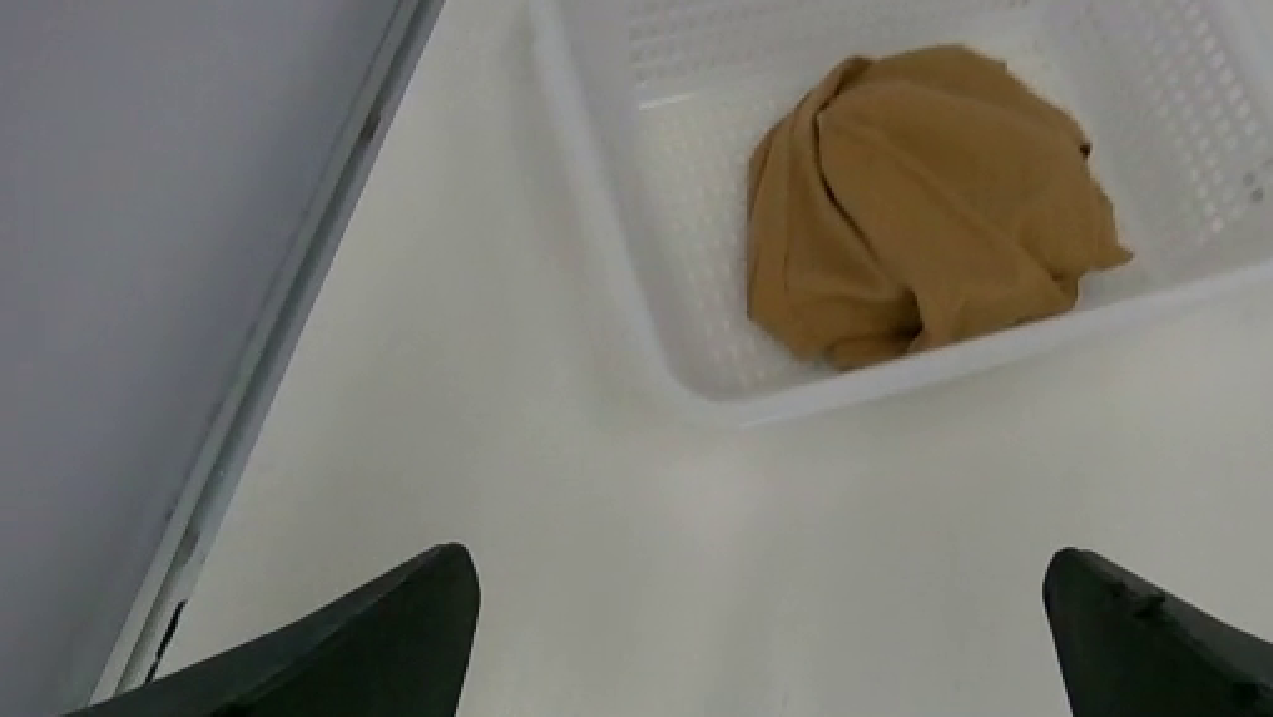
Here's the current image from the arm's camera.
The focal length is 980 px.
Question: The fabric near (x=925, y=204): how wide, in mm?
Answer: about 174 mm

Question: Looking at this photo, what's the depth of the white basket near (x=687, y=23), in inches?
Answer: about 20.5 in

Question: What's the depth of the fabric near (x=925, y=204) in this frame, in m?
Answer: about 0.445 m

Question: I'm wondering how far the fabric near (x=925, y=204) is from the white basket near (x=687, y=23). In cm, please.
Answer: about 18.1 cm

